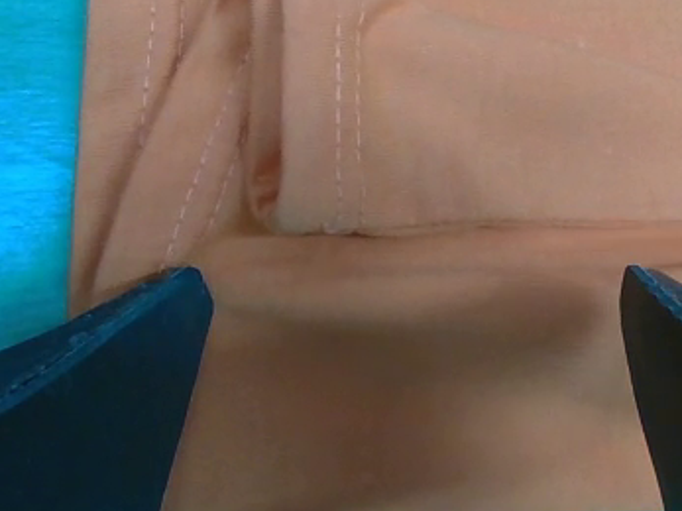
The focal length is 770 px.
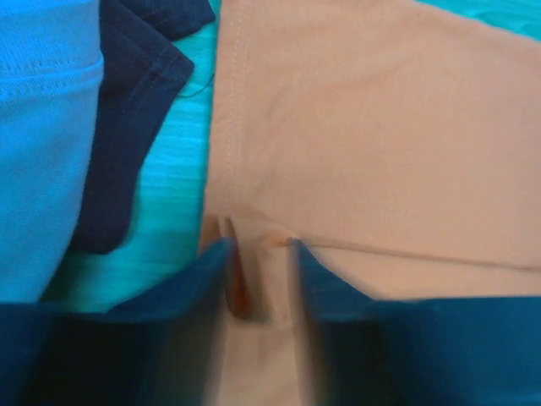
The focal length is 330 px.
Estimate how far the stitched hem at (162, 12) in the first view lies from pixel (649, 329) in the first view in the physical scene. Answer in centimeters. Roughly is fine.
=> Around 11cm.
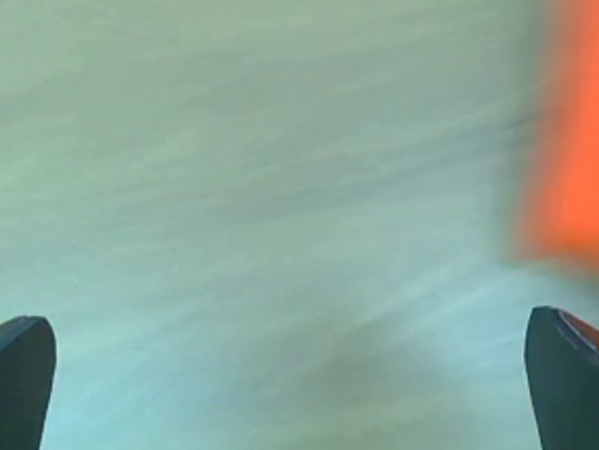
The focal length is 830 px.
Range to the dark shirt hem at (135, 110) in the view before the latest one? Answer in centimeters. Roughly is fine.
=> The camera is 16cm from the dark shirt hem at (135, 110) in the view before the latest one.
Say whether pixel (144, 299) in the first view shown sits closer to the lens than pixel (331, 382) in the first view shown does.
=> Yes
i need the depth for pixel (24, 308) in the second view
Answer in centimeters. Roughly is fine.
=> Maybe 7cm.
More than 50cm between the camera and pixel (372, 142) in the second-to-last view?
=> No
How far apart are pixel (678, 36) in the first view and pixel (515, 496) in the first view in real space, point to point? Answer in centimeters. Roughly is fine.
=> 12cm or so.
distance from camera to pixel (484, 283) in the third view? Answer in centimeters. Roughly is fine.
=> Maybe 32cm.
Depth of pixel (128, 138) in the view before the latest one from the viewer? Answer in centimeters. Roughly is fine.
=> 16cm.
